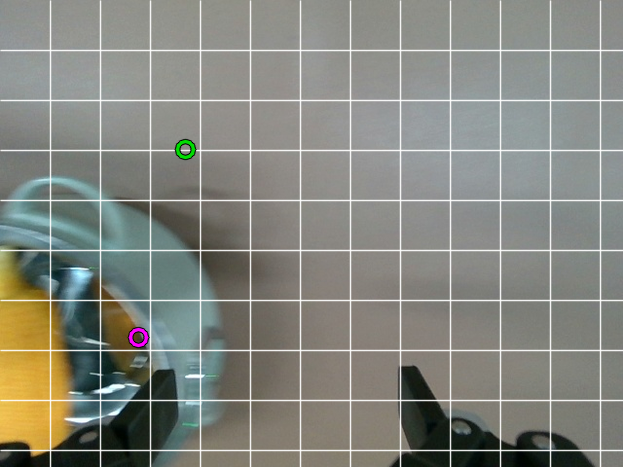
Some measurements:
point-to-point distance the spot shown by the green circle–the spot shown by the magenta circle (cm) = 17.2
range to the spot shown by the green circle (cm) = 35.1
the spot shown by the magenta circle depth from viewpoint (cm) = 31.5
